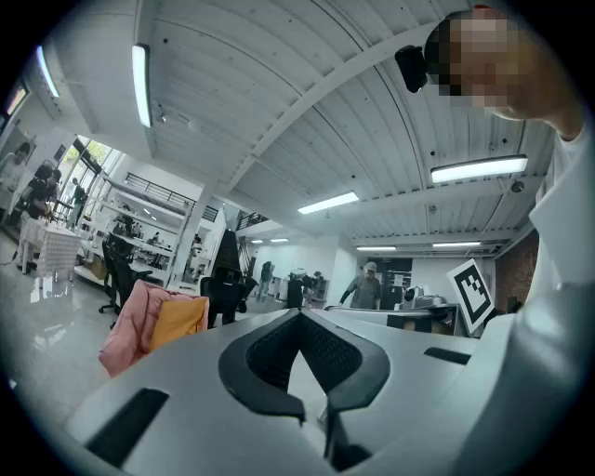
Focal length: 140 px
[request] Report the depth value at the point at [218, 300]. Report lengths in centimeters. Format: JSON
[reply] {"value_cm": 121.1}
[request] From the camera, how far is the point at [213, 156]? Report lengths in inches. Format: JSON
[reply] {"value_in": 79.7}
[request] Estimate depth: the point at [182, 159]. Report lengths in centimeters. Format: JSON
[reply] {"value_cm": 211.7}
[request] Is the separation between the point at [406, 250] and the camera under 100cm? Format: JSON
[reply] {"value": false}
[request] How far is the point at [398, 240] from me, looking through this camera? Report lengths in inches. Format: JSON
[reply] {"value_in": 133.5}
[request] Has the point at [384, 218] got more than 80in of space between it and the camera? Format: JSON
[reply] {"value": true}
